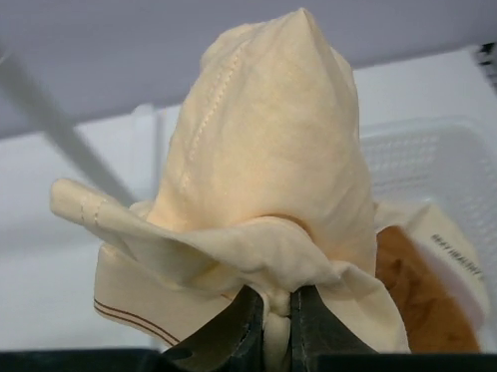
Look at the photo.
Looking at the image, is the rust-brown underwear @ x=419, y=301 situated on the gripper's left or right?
Hmm, right.
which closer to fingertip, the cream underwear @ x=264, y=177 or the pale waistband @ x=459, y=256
Pretty sure it's the cream underwear.
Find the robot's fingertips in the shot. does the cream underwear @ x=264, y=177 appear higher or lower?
In the shot, the cream underwear @ x=264, y=177 appears higher than the robot's fingertips.
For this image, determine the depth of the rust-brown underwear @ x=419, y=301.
Close to 345mm.
